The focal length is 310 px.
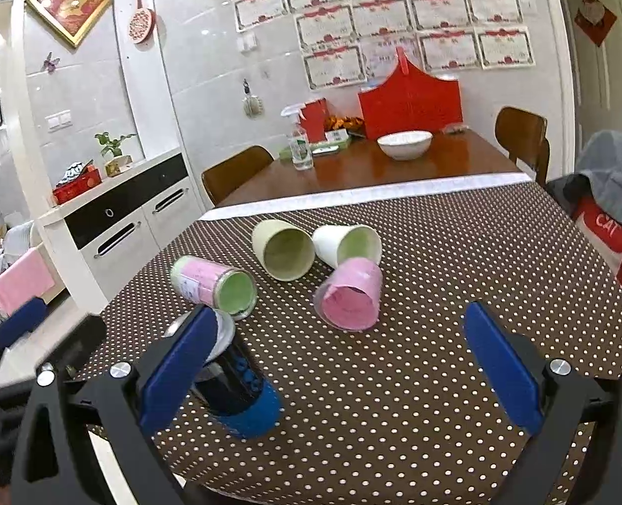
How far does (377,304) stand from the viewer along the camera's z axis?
312mm

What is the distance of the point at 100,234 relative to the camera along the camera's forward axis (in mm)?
1151

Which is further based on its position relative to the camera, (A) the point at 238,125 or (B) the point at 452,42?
(A) the point at 238,125

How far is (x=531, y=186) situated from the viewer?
0.498m

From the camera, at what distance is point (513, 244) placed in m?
0.372

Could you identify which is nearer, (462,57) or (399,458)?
(399,458)

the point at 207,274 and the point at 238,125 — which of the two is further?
the point at 238,125

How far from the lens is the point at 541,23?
2.686 feet

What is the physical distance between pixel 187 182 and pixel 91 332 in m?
1.788

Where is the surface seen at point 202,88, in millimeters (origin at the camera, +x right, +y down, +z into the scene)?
(-630, -889, 1465)

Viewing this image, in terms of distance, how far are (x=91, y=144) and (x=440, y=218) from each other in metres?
1.709

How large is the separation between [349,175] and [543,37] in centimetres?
124.9

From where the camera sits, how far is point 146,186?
1.430 m

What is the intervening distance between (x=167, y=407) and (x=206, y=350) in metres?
0.033

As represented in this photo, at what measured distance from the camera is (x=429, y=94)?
40.60 inches

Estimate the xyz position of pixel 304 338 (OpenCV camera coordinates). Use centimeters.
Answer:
(-0.9, 10.0, 34.9)

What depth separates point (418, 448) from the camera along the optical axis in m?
0.197
